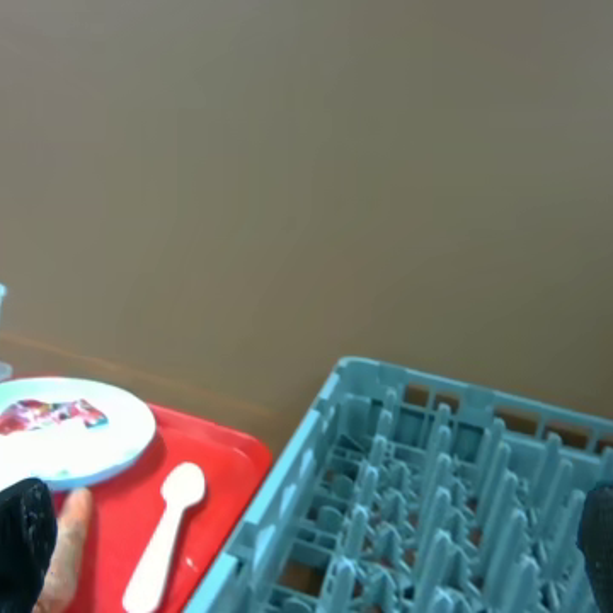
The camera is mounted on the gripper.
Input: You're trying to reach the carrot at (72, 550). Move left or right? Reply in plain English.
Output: With the gripper as reference, the carrot at (72, 550) sits to the left.
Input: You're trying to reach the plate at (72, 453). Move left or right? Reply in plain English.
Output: With the gripper as reference, the plate at (72, 453) sits to the left.
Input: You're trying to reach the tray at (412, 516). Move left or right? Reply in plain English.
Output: With the gripper as reference, the tray at (412, 516) sits to the right.
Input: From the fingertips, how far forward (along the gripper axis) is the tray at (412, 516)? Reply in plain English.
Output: The fingertips would draw level with the tray at (412, 516) after a forward move of 29.7 cm.
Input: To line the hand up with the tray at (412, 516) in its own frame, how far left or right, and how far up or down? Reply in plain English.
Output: The sideways and vertical offset from the gripper's axis to the tray at (412, 516) is 8.3 cm right and 30.4 cm down.
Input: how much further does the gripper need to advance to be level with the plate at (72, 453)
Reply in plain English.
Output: The remaining forward travel before the fingers are even with the plate at (72, 453) is 30.2 cm.
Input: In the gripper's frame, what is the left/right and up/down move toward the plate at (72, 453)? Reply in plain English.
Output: The sideways and vertical offset from the gripper's axis to the plate at (72, 453) is 21.2 cm left and 24.0 cm down.
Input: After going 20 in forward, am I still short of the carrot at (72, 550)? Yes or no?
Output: No.
